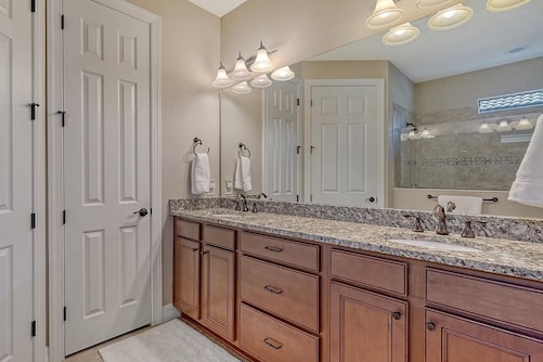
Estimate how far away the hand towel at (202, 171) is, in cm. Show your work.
Edges: (200, 152), (200, 194)
Physical size ≈ 36.8 cm
Apparent size = 194 − 152 = 42 px
Focal length ≈ 290 px
Depth = focal length × physical size / apparent size = 290 × 36.8 / 42 = 254.1 cm
